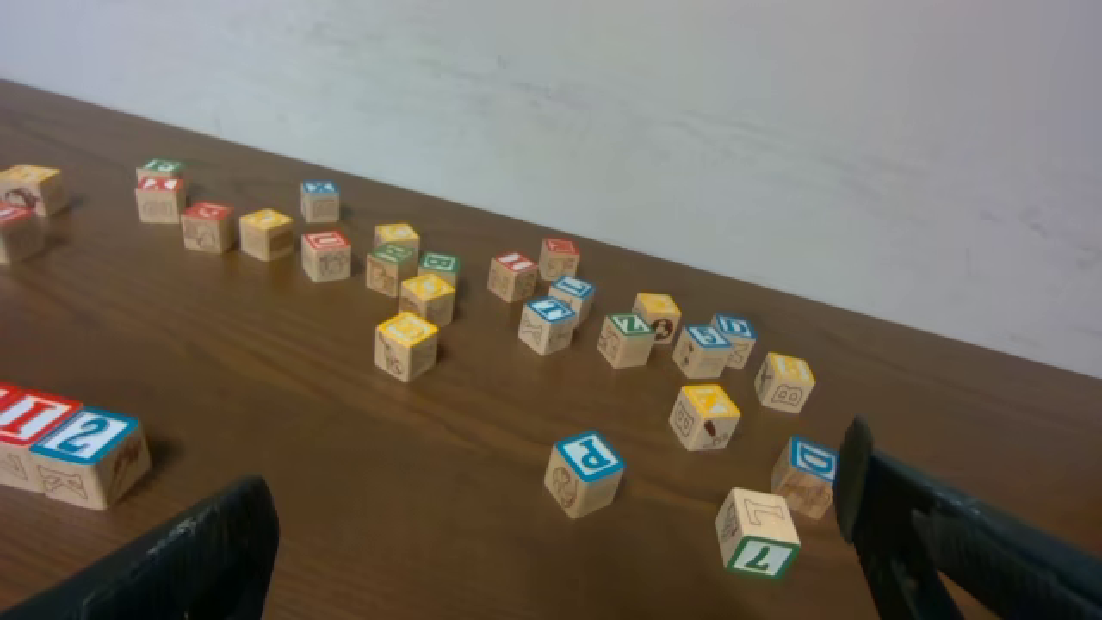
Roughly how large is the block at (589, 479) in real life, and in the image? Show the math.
True size: about 4.4 cm
Opposite edges: (558, 441), (608, 503)
Apparent size = sqrt((608 - 558)^2 + (503 - 441)^2) = 80 px
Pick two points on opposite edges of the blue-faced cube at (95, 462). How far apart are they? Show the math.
True size: about 4.1 cm
Opposite edges: (65, 423), (121, 495)
Apparent size = sqrt((121 - 65)^2 + (495 - 423)^2) = 91 px
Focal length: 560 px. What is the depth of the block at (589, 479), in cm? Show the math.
Depth = focal length * true size / apparent size = 560 * 4.4 / 80 = 30.8 cm
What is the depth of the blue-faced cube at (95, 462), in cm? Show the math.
Depth = focal length * true size / apparent size = 560 * 4.1 / 91 = 25.2 cm
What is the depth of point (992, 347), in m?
0.576
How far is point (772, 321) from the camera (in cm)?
54.2
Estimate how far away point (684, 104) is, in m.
0.537
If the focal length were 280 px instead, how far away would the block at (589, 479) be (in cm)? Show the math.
Depth = focal length * true size / apparent size = 280 * 4.4 / 80 = 15.4 cm
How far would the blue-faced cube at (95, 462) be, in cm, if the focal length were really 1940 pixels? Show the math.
Depth = focal length * true size / apparent size = 1940 * 4.1 / 91 = 87.4 cm
